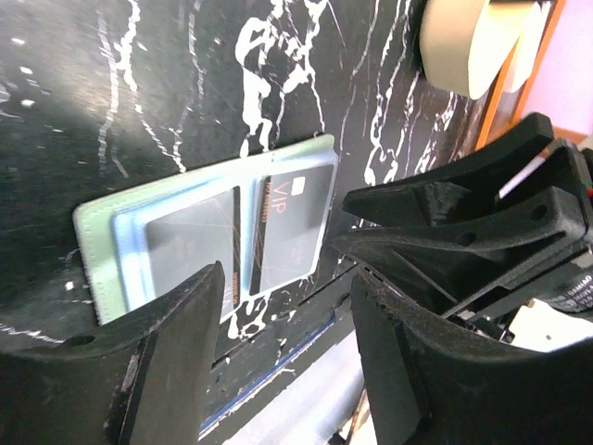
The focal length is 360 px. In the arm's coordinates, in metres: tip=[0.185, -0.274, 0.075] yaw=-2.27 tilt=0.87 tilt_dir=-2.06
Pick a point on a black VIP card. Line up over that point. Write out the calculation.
Black VIP card: at (293, 210)
Spot straight below the gripper: (206, 218)
Error right in the image ≈ 0.057 m
Error up in the image ≈ -0.028 m, after correcting for the viewing angle (in raw pixels, the point is above the landing spot)
Image right, in the arm's axes = (cos(yaw), sin(yaw)) = (cos(-2.27), sin(-2.27)) = (-0.644, -0.765)
Image up, in the arm's axes = (-sin(yaw), cos(yaw)) = (0.765, -0.644)
Move = error right × image right + error up × image up = 0.057 × (-0.644, -0.765) + (-0.028) × (0.765, -0.644) = (-0.058, -0.026) m
New position = tip + move = (0.185, -0.274) + (-0.058, -0.026) = (0.127, -0.300) m
Distance to move = √((-0.058)² + (-0.026)²) = 0.064 m
Lined up before the move (within 0.02 m)? 0.064 ≥ 0.02, so no
